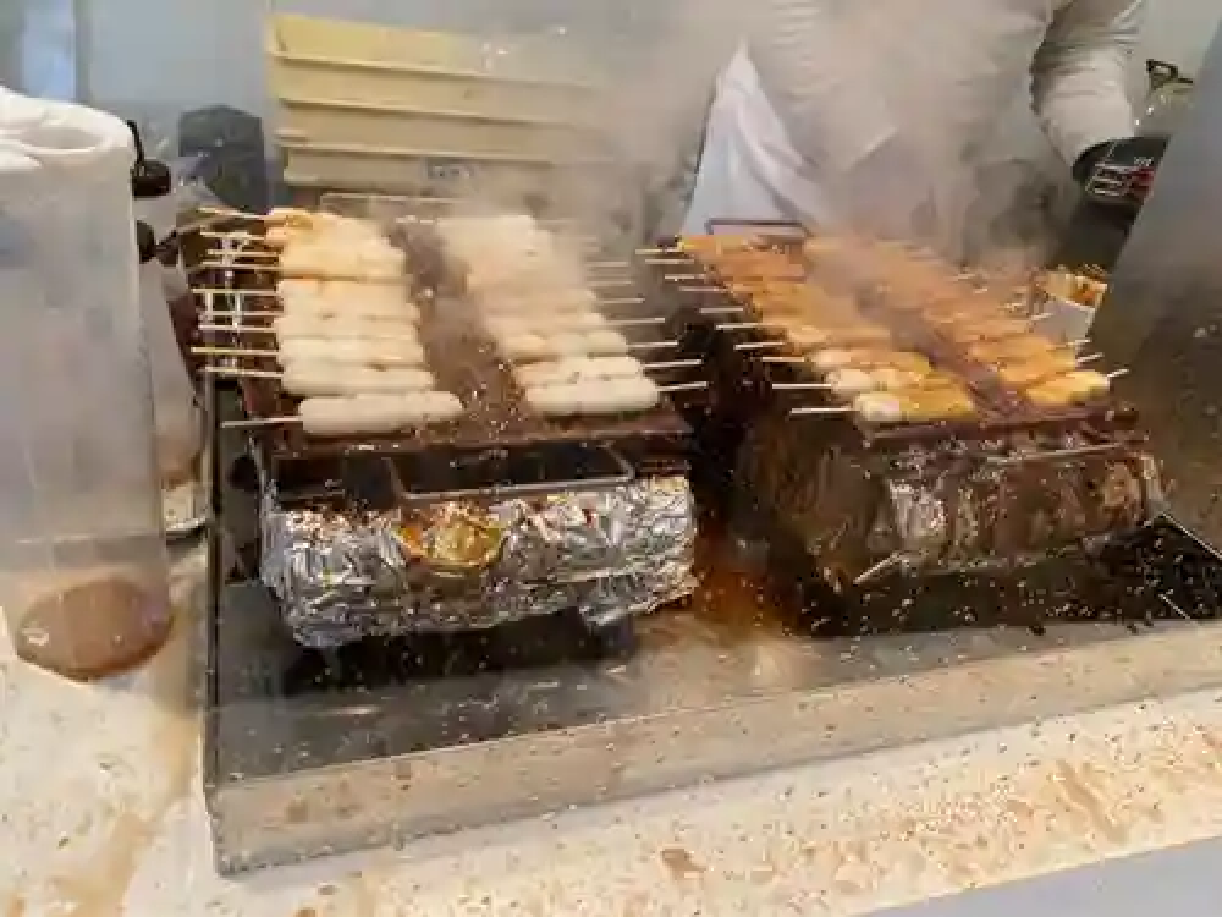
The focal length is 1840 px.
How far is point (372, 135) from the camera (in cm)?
205.3
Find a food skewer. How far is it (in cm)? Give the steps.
Pixel: (365, 414)
Edge pixels: (223, 424), (463, 407)
Size in pixels = √((463 − 223)² + (424 − 407)²) = 241 px
True size ≈ 17.5 cm
Distance from the camera = focal length × true size ÷ size in pixels = 1840 × 17.5 ÷ 241 = 133.6 cm
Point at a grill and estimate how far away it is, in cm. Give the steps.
Pixel: (900, 468)
Edge pixels: (641, 267), (1130, 531)
Size in pixels = √((1130 − 641)² + (531 − 267)²) = 556 px
True size ≈ 45.9 cm
Distance from the camera = focal length × true size ÷ size in pixels = 1840 × 45.9 ÷ 556 = 151.9 cm
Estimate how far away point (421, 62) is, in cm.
209.6
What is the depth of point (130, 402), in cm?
135.8
